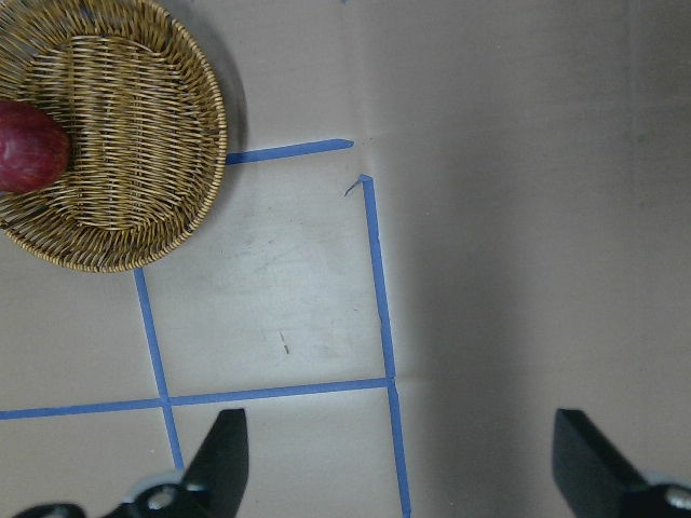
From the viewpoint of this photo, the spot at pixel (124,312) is 0.51 m away.
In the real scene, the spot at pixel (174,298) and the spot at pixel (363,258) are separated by 0.19 m, point to point.
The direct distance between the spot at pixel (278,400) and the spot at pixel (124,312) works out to 0.18 m.
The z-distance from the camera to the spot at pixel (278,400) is 0.52 m.
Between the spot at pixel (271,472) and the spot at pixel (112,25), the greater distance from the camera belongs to the spot at pixel (271,472).
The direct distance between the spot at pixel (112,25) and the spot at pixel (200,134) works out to 0.12 m.
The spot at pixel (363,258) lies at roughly 0.48 m from the camera.
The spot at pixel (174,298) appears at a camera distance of 0.50 m.
